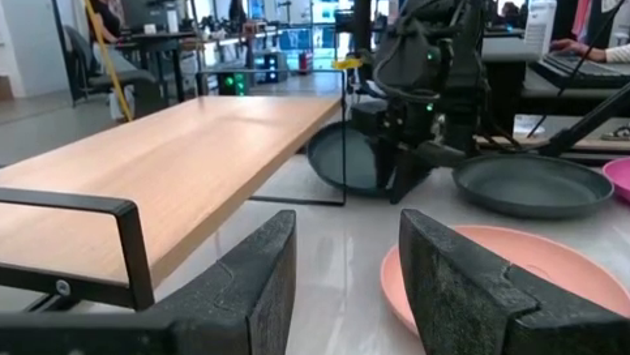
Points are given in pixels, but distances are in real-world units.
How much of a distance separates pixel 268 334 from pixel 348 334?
0.29m

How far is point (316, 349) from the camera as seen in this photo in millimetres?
331

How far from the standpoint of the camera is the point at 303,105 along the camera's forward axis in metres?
0.47

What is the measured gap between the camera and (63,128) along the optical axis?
11.530 feet

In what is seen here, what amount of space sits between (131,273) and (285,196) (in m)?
0.43

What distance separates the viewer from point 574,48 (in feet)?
4.31

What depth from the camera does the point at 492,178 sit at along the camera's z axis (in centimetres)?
61.3

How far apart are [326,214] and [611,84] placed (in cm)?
76.7

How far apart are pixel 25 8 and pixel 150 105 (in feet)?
8.61

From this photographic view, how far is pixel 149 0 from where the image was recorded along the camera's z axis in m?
3.45

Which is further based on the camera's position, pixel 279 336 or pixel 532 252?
pixel 532 252

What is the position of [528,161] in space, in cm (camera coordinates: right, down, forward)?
(31.5, -2.4, 62.4)

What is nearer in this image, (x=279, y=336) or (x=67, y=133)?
(x=279, y=336)

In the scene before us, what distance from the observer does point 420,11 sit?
504 millimetres

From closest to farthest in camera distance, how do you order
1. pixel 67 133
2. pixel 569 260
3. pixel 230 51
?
pixel 569 260, pixel 67 133, pixel 230 51

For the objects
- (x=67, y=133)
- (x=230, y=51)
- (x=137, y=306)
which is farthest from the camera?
(x=230, y=51)

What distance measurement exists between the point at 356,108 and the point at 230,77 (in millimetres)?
3894

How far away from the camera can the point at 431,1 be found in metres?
0.50

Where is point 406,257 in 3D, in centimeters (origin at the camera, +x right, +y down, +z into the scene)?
(2.1, 1.8, 9.8)

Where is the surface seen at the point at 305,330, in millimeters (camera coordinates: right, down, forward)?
(-8, 125, 350)

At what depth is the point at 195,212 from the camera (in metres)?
0.23

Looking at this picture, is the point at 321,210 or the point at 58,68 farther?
the point at 58,68

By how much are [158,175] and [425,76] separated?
31.1 cm
